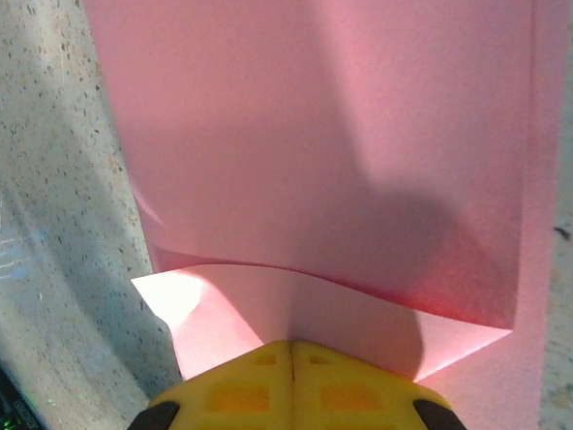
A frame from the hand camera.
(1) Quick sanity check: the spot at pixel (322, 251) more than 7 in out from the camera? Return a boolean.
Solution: False
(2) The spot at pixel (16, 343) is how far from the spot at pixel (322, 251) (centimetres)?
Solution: 33.5 cm.
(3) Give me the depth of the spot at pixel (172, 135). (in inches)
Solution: 4.2 in.
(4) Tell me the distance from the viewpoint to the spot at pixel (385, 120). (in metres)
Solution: 0.065 m.
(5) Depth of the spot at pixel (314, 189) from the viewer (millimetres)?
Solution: 78 mm.
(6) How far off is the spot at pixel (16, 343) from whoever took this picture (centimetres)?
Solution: 30.7 cm.
